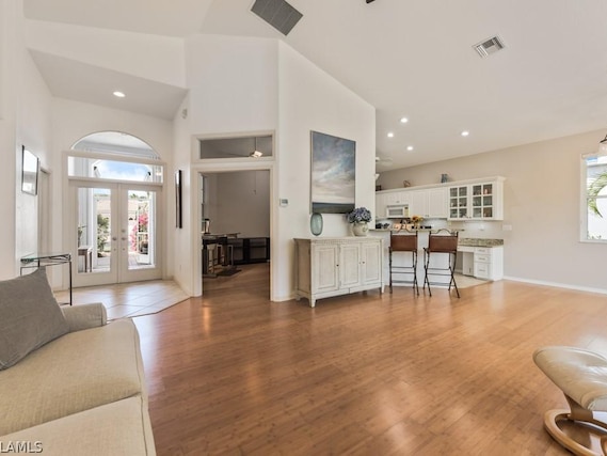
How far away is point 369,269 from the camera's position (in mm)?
4488

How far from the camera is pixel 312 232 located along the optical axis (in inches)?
172

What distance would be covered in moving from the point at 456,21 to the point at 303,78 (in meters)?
2.18

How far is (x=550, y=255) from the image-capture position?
213 inches

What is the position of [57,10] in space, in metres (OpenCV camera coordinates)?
(-3.16, -2.79, 3.44)

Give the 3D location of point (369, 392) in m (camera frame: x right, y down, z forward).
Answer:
(0.48, 1.19, 1.91)

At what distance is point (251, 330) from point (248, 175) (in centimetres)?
643

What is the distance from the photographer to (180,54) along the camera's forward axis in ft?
14.1

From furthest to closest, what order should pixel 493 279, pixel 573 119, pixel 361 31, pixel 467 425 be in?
pixel 493 279 → pixel 573 119 → pixel 361 31 → pixel 467 425

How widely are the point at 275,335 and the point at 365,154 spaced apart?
3763mm

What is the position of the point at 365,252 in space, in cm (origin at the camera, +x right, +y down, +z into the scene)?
(104, 41, 443)

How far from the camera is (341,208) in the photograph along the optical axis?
15.7 feet

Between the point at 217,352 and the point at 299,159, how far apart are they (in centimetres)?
299

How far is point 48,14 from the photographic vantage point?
3477 millimetres

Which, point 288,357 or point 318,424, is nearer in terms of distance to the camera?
point 318,424

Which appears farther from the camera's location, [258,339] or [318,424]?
[258,339]

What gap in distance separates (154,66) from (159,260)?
11.9 ft

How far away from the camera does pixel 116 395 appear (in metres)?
1.14

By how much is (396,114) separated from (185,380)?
5.64 metres

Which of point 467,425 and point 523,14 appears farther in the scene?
point 523,14

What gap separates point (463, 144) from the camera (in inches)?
248

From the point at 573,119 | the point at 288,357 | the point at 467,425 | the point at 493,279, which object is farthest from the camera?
the point at 493,279

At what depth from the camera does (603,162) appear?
4.88 m
